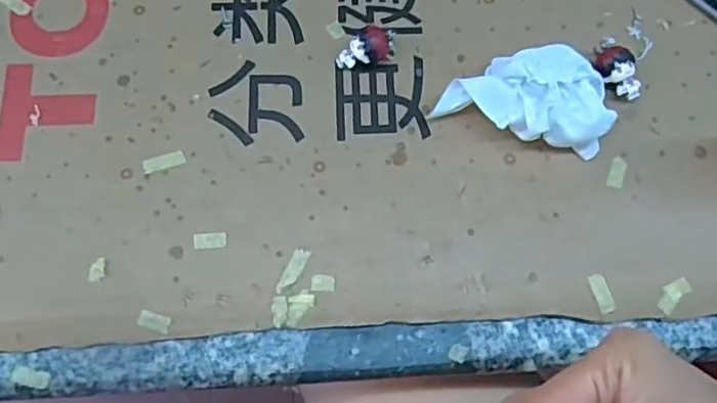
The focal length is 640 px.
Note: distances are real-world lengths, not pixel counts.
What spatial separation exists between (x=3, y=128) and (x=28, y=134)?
0.56 inches

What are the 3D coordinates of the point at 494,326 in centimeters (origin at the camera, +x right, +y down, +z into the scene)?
(6.7, 6.1, 31.5)

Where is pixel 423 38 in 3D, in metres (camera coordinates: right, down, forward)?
(0.036, -0.092, 0.360)

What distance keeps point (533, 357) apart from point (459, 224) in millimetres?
73

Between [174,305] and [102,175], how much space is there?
7.9 cm

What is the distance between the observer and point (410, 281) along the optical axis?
0.31m

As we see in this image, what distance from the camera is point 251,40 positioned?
1.178ft

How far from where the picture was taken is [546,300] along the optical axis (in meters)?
0.31

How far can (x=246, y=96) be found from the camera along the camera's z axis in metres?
0.35

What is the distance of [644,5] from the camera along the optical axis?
36.8cm

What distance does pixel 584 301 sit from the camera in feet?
1.02

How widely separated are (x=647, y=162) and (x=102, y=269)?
28.1cm

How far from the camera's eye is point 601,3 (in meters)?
0.37

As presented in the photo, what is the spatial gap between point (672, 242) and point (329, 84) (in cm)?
19.4

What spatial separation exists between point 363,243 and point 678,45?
0.694 ft

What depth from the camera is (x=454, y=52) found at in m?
0.36

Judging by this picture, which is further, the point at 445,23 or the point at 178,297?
the point at 445,23

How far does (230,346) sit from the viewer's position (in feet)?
1.02

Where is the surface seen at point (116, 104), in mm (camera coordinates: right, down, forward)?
(-129, -52, 343)

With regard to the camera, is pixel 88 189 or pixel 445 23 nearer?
pixel 88 189

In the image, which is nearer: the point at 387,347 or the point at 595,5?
the point at 387,347
